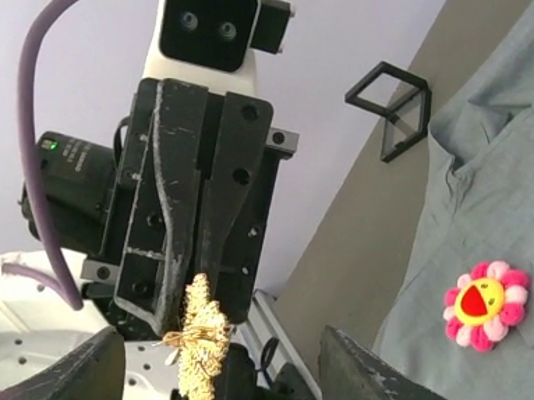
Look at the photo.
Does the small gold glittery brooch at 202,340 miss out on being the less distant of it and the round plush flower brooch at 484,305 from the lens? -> No
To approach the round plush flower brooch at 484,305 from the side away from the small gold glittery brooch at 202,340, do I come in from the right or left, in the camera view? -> Right
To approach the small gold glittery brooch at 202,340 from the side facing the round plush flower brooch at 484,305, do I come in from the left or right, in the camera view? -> Right
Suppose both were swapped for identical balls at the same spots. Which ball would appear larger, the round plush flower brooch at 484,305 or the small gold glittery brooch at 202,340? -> The small gold glittery brooch
